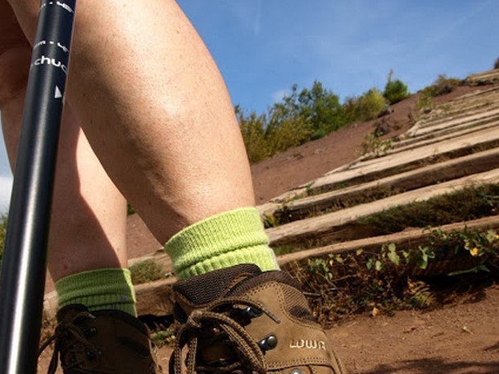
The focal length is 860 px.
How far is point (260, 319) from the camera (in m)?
0.614
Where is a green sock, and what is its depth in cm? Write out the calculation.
Position in the image: (221, 244)
Edges: (168, 253), (266, 236)
Apparent size = √((266 - 168)² + (253 - 236)²) = 99 px
True size ≈ 7.1 cm
Distance from the camera = focal length × true size / apparent size = 860 × 7.1 / 99 = 61.7 cm
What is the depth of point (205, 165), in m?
0.602
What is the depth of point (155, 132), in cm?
58.7
